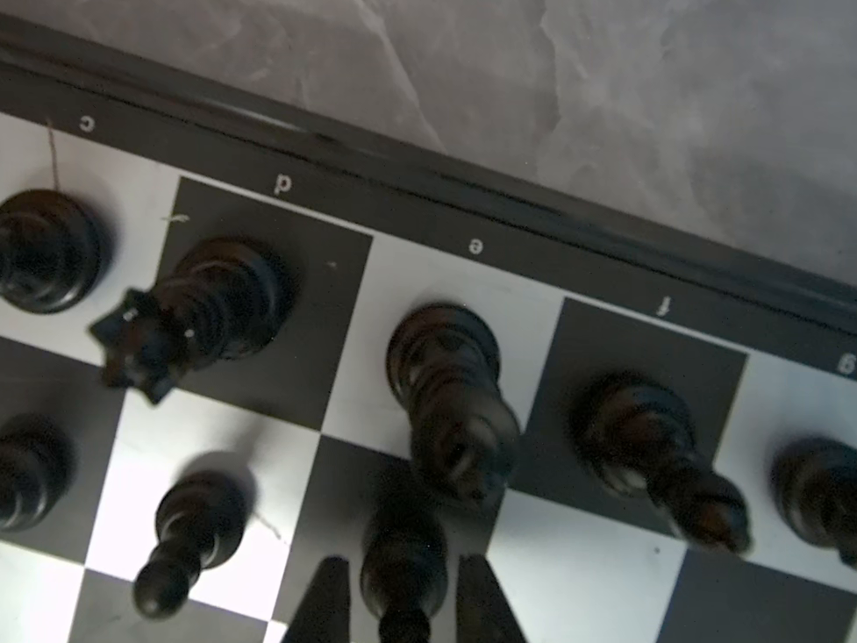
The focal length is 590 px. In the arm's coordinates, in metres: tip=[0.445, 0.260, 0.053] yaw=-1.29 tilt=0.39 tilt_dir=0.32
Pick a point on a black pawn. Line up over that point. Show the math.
Black pawn: at (207, 505)
Spot straight below the gripper: (394, 568)
Gap right in the image ≈ -0.032 m
Gap up in the image ≈ 0.009 m
Image right, in the arm's axes = (cos(yaw), sin(yaw)) = (cos(-1.29), sin(-1.29)) = (0.277, -0.961)
Image up, in the arm's axes = (-sin(yaw), cos(yaw)) = (0.961, 0.277)
Move = gap right × image right + gap up × image up = -0.032 × (0.277, -0.961) + 0.009 × (0.961, 0.277) = (0.000, 0.033) m
New position = tip + move = (0.445, 0.260) + (0.000, 0.033) = (0.445, 0.293) m
Length of the move = √(0.000² + 0.033²) = 0.033 m
Lined up already (within 0.02 m)? 0.033 ≥ 0.02, so no
